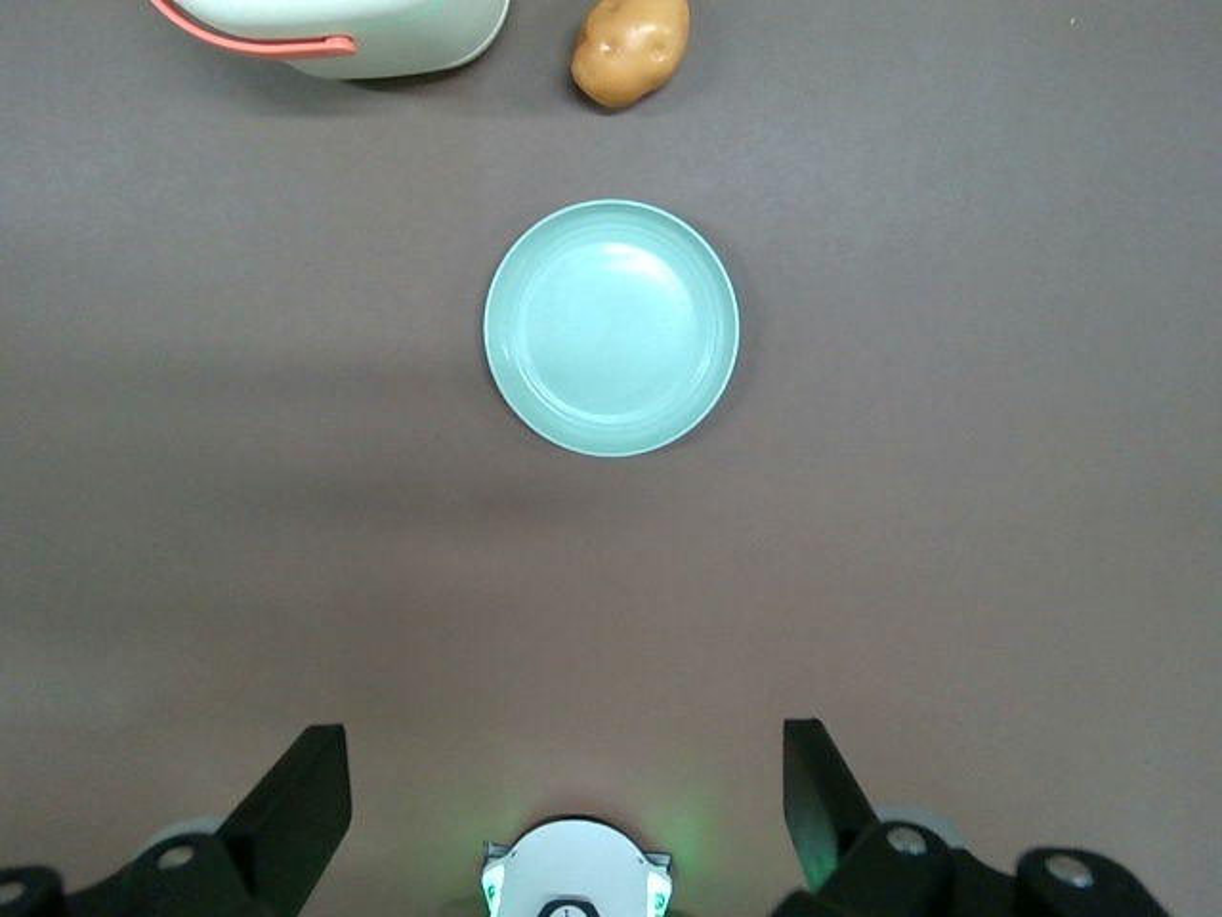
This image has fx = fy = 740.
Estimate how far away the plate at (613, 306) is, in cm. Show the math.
Actual size ≈ 20.2 cm
Edges: (611, 201), (611, 455)
Size in pixels = 455 - 201 = 254 px
Depth = focal length * actual size / size in pixels = 740 * 20.2 / 254 = 58.9 cm
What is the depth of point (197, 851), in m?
0.09
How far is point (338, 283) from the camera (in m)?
0.60
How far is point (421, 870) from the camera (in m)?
0.75
